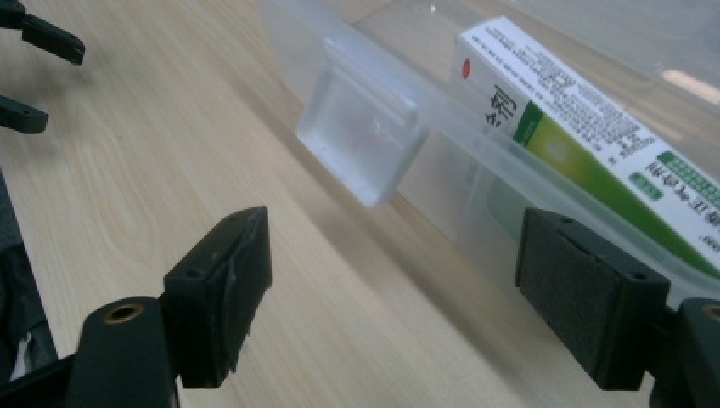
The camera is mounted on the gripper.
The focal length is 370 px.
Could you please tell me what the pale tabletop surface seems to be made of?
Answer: It seems to be made of wood or a wood-effect laminate with a light grain.
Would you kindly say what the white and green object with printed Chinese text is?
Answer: A printed cardboard package
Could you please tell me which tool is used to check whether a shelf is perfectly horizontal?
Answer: A spirit level
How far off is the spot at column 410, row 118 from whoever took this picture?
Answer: 15.1 cm.
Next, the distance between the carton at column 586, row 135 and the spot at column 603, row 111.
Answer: 1.5 cm.
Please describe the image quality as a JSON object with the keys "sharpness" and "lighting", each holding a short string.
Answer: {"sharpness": "somewhat soft", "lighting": "indoor, fairly even"}
